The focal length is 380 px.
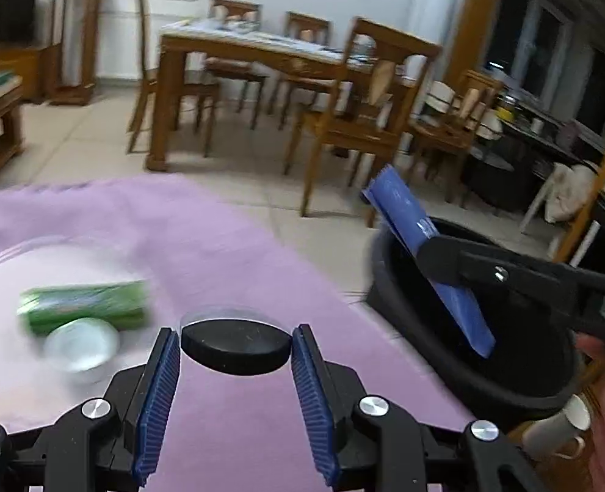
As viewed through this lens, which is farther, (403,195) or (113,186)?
(113,186)

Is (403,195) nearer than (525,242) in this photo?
Yes

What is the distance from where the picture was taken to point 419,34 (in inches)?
118.51

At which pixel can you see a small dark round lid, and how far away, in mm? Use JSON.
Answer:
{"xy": [235, 348], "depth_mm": 109}

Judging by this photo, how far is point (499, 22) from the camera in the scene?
3.342m

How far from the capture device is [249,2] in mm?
2851

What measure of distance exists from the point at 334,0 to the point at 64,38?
244.2cm

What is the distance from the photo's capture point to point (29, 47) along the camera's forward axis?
2.149 meters

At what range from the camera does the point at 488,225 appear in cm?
267.0

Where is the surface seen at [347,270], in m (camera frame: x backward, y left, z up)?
(-1.678, -0.202, -0.108)

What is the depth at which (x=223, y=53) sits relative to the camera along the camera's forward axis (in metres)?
1.602

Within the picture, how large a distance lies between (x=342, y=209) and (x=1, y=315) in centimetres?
202.1

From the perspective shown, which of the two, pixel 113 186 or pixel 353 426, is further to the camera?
pixel 113 186

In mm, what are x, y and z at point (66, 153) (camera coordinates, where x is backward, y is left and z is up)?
(-1838, 1347, 548)

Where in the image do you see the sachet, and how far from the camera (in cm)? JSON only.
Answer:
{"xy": [405, 212], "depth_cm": 17.7}

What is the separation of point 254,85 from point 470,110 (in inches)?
75.32

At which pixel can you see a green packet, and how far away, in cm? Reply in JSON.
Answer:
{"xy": [86, 305], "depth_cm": 20.0}

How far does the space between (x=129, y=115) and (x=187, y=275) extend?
2.761 m

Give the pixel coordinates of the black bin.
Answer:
[477, 375]

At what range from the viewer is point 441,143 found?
2.617 meters

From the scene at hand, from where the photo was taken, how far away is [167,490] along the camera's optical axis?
14.6 cm

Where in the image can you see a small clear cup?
[83,345]
